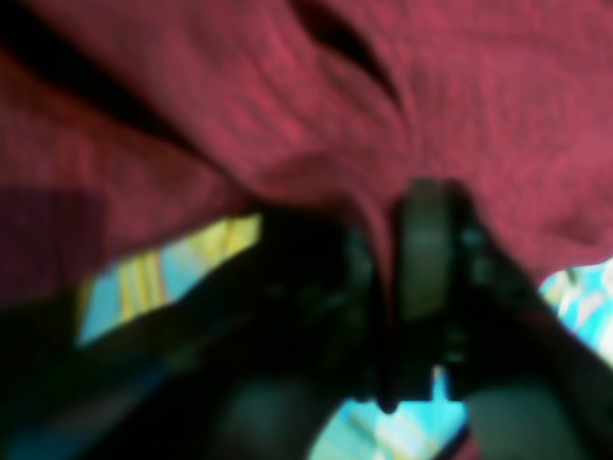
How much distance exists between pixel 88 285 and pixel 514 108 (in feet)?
0.315

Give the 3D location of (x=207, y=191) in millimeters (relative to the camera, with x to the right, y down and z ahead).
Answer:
(-16, -6, 94)

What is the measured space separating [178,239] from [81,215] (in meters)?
0.014

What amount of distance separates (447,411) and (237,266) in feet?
0.230

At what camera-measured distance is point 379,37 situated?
0.105m

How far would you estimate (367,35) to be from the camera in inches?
4.10

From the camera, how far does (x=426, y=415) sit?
4.90 inches

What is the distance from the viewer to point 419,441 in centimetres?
12.5

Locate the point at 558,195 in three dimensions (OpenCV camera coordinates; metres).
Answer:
(0.066, -0.009, 0.127)

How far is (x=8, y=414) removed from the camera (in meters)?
0.092

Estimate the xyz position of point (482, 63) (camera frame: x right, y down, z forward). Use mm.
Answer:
(40, -38, 115)

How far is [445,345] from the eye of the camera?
0.096m

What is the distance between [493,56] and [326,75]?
1.69 inches

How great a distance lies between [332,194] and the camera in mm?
97

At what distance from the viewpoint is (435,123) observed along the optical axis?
11.2 cm

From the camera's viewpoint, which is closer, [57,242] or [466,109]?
[57,242]

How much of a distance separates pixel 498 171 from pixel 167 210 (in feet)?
0.243

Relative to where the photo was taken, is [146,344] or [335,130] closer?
[146,344]

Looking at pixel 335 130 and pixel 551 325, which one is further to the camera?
pixel 335 130

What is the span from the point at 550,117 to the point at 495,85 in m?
0.019

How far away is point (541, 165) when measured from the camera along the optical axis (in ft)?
0.405
